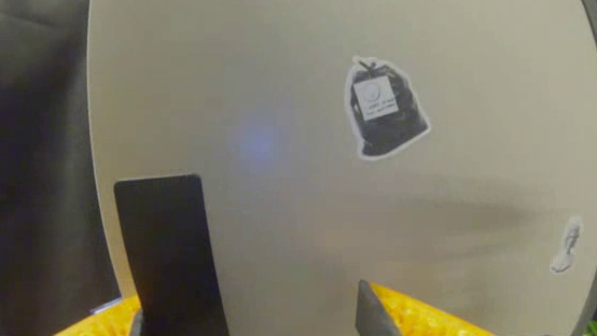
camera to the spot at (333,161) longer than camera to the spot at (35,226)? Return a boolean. false
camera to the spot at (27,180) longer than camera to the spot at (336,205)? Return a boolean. true
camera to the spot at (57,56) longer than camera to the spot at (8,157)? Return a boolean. true
